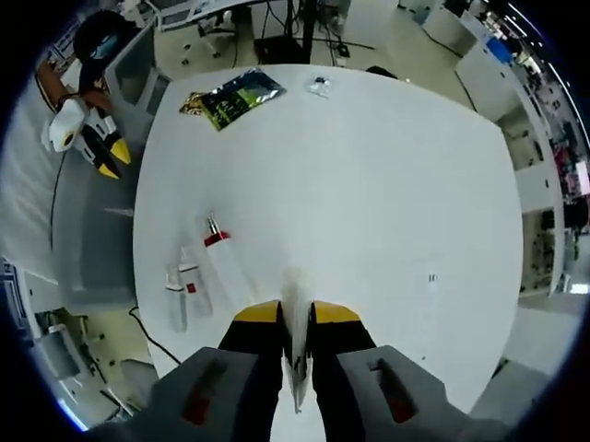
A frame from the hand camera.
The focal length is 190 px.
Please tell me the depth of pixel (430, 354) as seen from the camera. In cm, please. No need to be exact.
Approx. 28cm
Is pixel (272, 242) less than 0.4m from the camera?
Yes
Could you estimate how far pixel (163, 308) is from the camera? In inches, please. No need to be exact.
Approx. 11in
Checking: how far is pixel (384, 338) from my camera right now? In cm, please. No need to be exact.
Approx. 28cm
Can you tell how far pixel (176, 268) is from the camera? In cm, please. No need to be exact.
Approx. 27cm
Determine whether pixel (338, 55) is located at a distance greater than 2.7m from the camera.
No
